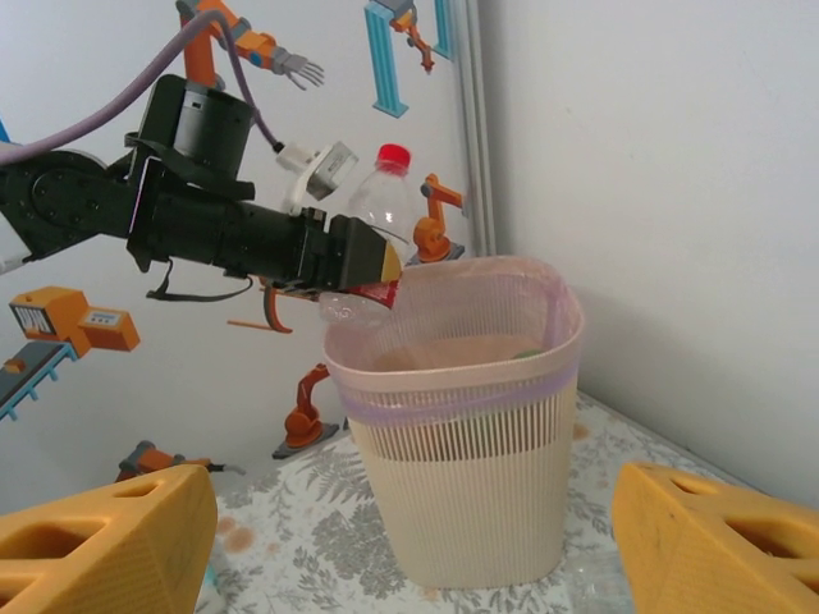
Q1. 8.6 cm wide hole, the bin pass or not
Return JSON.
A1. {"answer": false}

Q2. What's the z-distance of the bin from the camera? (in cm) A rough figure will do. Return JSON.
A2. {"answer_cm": 48}

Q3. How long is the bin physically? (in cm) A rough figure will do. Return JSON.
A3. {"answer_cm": 37}

